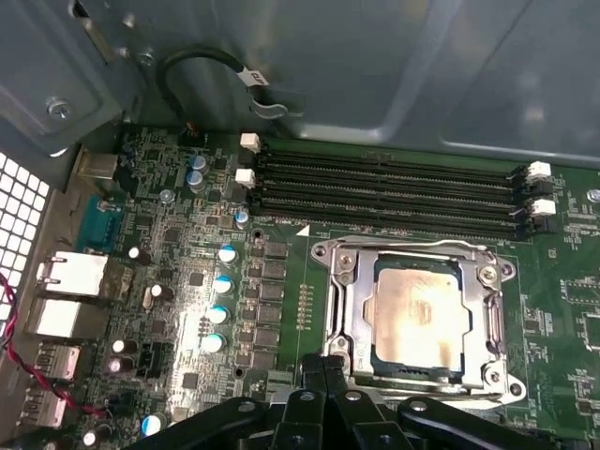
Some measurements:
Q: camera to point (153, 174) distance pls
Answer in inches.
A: 7.8 in.
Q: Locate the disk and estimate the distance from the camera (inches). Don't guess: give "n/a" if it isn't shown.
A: n/a
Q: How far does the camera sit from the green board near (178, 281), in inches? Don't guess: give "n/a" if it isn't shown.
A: 7.1 in.
